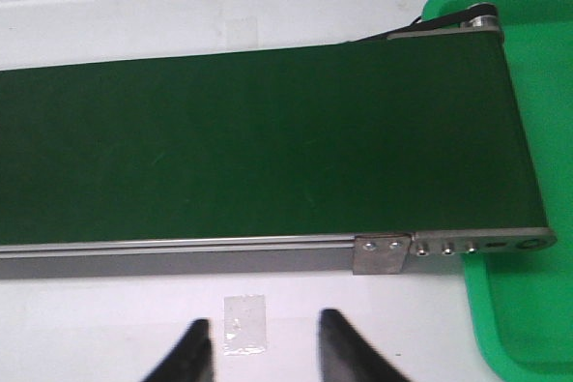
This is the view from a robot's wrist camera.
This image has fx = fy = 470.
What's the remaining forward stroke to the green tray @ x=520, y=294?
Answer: 7.6 inches
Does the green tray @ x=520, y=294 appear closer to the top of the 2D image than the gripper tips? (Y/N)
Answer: Y
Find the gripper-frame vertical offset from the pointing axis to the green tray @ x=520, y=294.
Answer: Down 3.6 inches
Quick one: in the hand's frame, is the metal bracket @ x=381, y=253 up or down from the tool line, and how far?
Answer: Down 2.3 inches
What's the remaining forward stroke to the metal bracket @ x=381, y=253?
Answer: 7.3 inches
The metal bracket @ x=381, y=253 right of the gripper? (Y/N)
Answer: Y
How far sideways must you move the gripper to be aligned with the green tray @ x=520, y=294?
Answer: Right 6.8 inches
